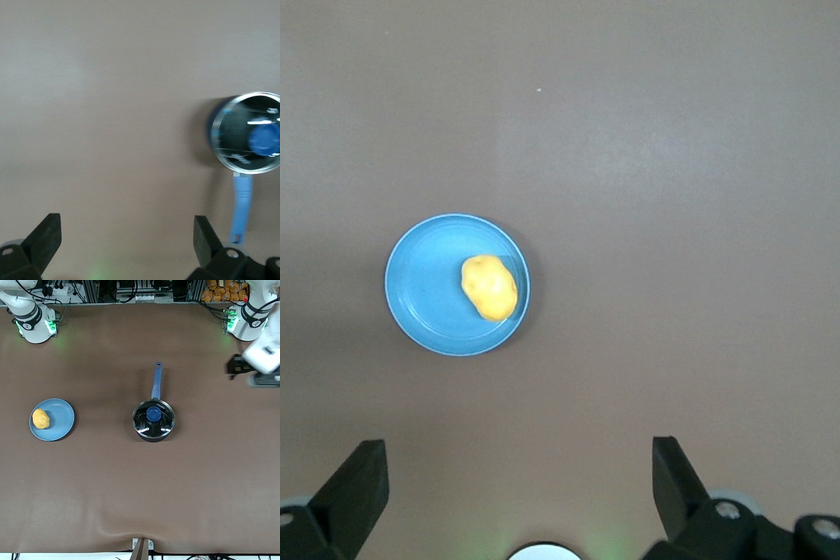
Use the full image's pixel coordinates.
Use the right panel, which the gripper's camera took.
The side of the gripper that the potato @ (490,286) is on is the left.
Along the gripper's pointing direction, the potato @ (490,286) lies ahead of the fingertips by 17.0 in.
